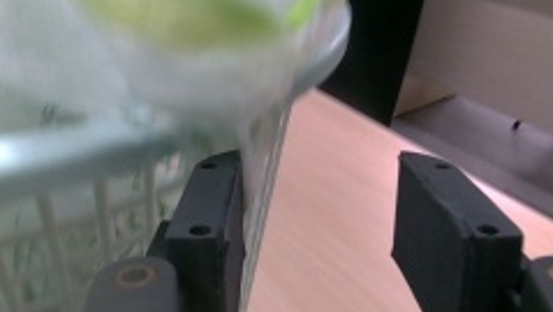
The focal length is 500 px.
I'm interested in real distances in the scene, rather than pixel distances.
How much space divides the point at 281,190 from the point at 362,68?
44.97 inches

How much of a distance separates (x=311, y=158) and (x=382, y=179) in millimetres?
86

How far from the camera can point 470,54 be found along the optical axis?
1.689m

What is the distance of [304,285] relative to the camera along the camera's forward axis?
0.411 metres

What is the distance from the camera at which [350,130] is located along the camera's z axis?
2.113 ft

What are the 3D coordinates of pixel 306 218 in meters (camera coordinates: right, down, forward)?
(0.029, 0.061, 0.488)

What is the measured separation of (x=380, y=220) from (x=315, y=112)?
0.238 meters

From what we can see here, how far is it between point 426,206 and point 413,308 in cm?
33.8

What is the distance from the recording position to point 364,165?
57.6 centimetres

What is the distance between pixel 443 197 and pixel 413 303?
345 mm

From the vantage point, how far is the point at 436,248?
83mm

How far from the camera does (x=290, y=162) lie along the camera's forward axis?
1.876 ft

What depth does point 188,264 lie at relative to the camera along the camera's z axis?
72 mm

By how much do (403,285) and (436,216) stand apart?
356mm

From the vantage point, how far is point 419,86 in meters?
2.096

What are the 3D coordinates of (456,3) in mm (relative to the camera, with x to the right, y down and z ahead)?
(601, -509, 1675)

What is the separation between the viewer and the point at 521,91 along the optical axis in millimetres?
1589

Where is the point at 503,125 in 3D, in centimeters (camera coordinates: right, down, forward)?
(94.5, -12.5, 209.2)
